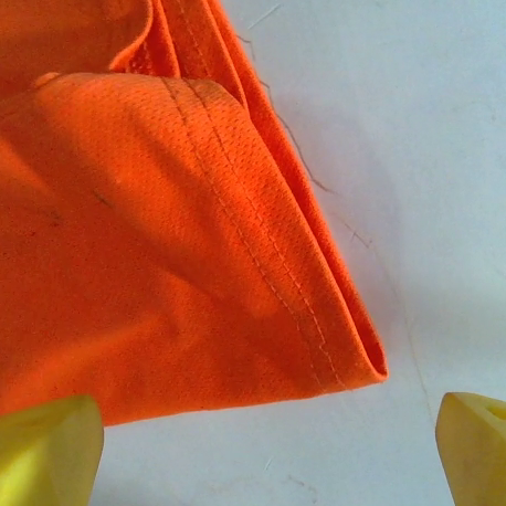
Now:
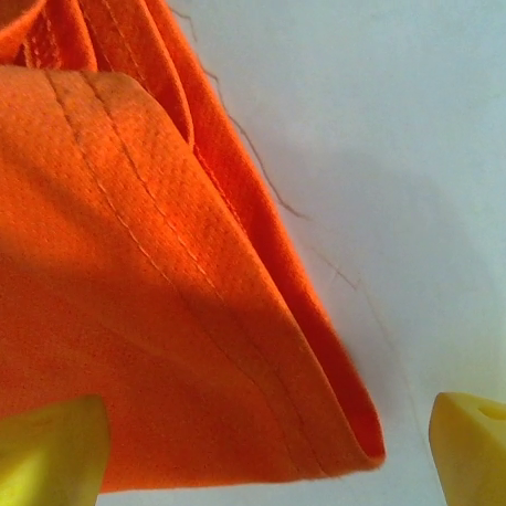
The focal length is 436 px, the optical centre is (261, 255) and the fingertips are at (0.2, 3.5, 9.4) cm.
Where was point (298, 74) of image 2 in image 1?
[329, 84]
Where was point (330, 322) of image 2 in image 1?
[349, 273]
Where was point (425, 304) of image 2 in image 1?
[420, 257]
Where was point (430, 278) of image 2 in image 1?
[423, 237]
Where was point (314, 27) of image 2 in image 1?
[341, 50]
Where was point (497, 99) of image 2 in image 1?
[473, 105]
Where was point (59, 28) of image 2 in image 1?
[153, 47]
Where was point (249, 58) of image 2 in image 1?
[293, 72]
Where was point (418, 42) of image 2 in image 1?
[416, 62]
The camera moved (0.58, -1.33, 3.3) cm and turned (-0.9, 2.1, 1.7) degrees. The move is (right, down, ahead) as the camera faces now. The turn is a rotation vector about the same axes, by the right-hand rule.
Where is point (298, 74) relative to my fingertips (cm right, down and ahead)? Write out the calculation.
In image 1: (329, 84)
Lens distortion: small
With the camera's turn undone = (329, 84) rotated by (0.9, -2.1, -1.7) degrees = (308, 75)
Shift in x = 308 - 298 = 10 px
Pixels from centre = 308 - 261 = 47 px
Depth = (focal length · move right - pixels from centre · move ahead) / shift = (436 · 0.58 - 47 · 3.3) / 10 = (252.88 - 155.1) / 10 = 97.78 / 10 = 9.8 cm
Right of the camera = (x - centre x) · depth / focal length = (298 - 261) · 9.8 / 436 = 0.8 cm
Down from the camera = (y - centre y) · depth / focal length = (74 - 255) · 9.8 / 436 = -4.1 cm
From the fingertips = (right, down, depth) - fingertips = (0.8, -4.1, 9.8) - (0.2, 3.5, 9.4) = (0.6, -7.6, 0.4) cm
Is that point where the fingertips would close? no
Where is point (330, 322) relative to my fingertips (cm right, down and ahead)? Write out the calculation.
In image 1: (349, 273)
Lens distortion: small
With the camera's turn undone = (349, 273) rotated by (0.9, -2.1, -1.7) degrees = (333, 264)
Shift in y = 264 - 322 = -58 px
Pixels from centre = 264 - 255 = 9 px
Depth = (focal length · move down - pixels from centre · move ahead) / shift = (436 · (-1.33) - 9 · 3.3) / (-58) = (-579.88 - 29.7) / (-58) = -609.58 / (-58) = 10.5 cm
Right of the camera = (x - centre x) · depth / focal length = (330 - 261) · 10.5 / 436 = 1.7 cm
Down from the camera = (y - centre y) · depth / focal length = (322 - 255) · 10.5 / 436 = 1.6 cm
From the fingertips = (right, down, depth) - fingertips = (1.7, 1.6, 10.5) - (0.2, 3.5, 9.4) = (1.5, -1.9, 1.1) cm
Is that point where the fingertips would close? no
